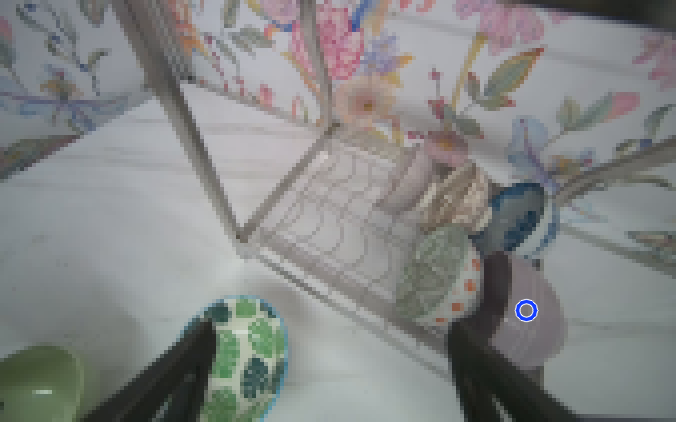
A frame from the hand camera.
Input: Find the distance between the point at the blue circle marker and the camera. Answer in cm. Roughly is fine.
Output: 20 centimetres.
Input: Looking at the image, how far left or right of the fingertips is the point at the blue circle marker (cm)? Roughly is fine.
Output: Right by 17 centimetres.
